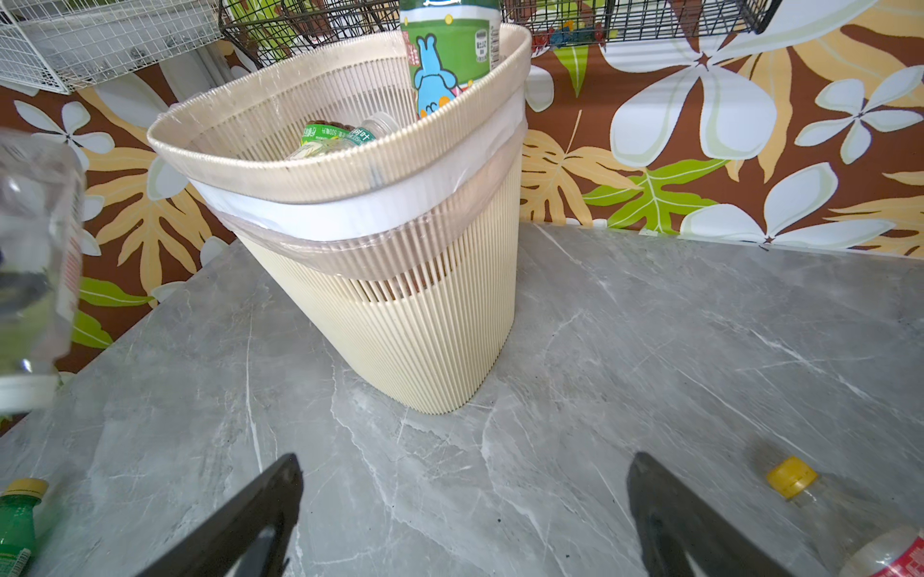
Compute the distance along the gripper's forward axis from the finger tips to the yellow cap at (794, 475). Looks like 4.1in.
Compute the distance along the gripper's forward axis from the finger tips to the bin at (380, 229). Looks like 4.3in.
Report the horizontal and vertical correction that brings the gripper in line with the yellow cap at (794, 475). I'd say 10.2in right and 5.8in down.
